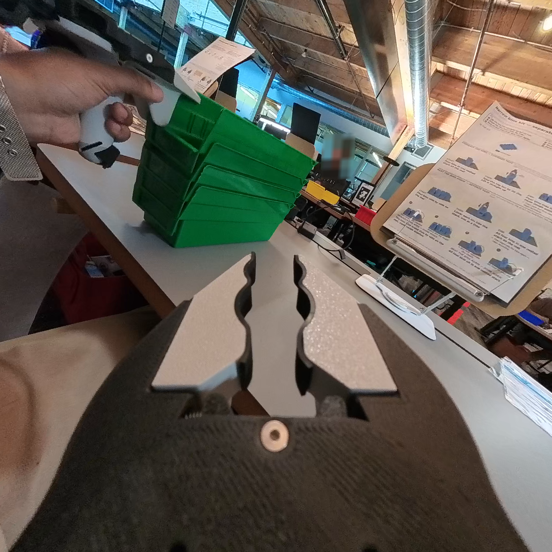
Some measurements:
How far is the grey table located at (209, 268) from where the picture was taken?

13.3 inches

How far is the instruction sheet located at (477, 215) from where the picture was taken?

19.7 inches

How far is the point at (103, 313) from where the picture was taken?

34.0 inches

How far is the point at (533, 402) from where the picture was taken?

20.5 inches

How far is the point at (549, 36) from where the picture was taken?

107.1 inches

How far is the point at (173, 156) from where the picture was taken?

11.1 inches

